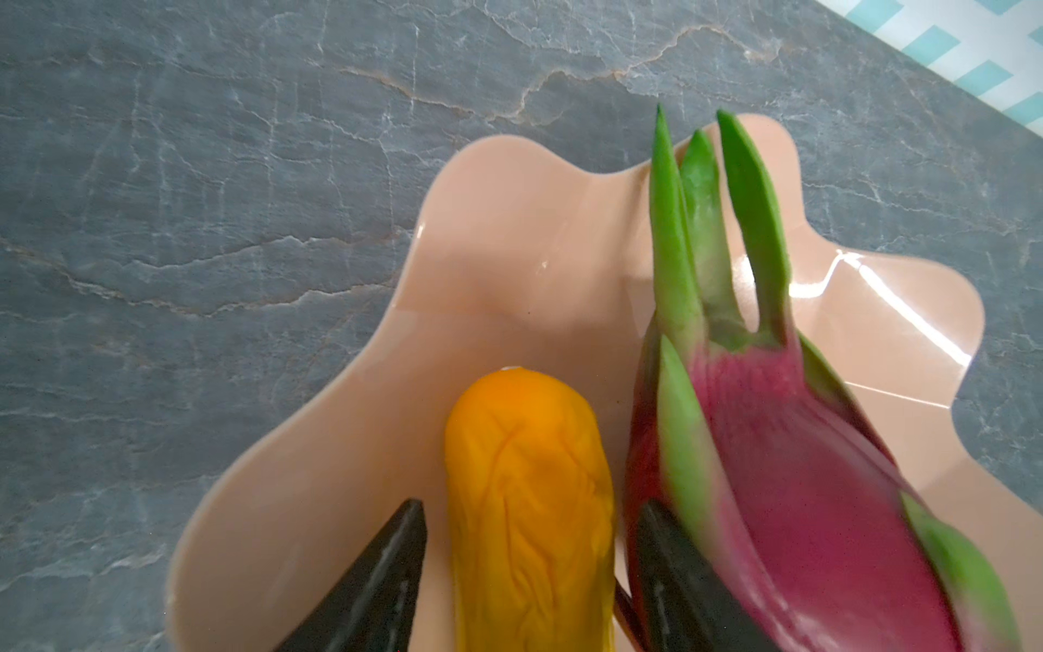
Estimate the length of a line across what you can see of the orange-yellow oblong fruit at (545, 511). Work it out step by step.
Physical size ≈ 4.1 cm
Edge pixels: (450, 517), (613, 507)
Apparent size = √((613 − 450)² + (517 − 507)²) = 163 px
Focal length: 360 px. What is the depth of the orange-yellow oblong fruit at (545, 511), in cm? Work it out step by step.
Distance from the camera = focal length × physical size ÷ apparent size = 360 × 4.1 ÷ 163 = 9.1 cm
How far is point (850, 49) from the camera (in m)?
0.254
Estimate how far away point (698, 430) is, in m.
0.090
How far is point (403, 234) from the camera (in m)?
0.154
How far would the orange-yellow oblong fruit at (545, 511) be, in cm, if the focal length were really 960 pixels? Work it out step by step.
Distance from the camera = focal length × physical size ÷ apparent size = 960 × 4.1 ÷ 163 = 24.1 cm
